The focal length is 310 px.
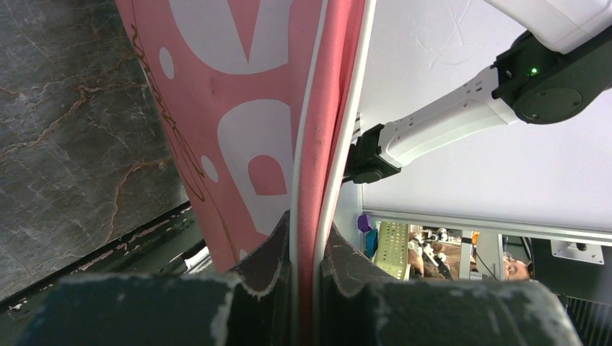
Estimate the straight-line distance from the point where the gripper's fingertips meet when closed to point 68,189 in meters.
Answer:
0.17

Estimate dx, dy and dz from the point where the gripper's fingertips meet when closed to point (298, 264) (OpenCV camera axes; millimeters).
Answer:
(-1, 5, -67)

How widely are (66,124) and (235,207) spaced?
12.3cm

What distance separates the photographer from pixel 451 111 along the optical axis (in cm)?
40.7

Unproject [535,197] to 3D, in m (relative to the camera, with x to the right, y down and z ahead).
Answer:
(0.537, 0.055, 0.737)

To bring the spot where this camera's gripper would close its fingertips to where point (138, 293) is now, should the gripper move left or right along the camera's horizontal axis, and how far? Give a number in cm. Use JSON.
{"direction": "left", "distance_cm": 1.6}

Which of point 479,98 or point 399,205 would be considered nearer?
point 479,98

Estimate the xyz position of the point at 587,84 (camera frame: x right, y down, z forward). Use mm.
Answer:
(266, -86, 297)

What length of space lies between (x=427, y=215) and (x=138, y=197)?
30.04 inches

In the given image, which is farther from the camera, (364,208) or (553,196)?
(364,208)

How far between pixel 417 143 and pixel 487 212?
1.519 ft

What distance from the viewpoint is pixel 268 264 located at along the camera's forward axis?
81mm

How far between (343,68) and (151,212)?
0.770 feet

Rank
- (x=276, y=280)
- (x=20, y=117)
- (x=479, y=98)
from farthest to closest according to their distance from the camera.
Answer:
(x=479, y=98) → (x=20, y=117) → (x=276, y=280)

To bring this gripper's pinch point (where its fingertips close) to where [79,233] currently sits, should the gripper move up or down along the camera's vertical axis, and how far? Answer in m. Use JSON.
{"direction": "down", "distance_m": 0.022}

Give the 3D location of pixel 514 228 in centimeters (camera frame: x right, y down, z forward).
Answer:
(50.3, 13.6, 76.4)

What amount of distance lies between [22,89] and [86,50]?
0.05 meters

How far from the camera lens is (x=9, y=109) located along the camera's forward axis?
0.571 ft

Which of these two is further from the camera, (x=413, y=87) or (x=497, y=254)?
(x=497, y=254)

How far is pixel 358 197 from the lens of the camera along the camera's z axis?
872 mm

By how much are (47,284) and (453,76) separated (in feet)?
2.63

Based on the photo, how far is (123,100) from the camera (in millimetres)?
236

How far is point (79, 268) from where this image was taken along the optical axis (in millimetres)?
213

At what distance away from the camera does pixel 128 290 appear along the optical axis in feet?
0.11

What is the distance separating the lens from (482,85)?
14.93 inches

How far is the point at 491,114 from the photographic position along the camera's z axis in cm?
37.4

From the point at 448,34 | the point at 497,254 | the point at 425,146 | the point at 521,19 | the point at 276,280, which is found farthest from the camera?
the point at 497,254
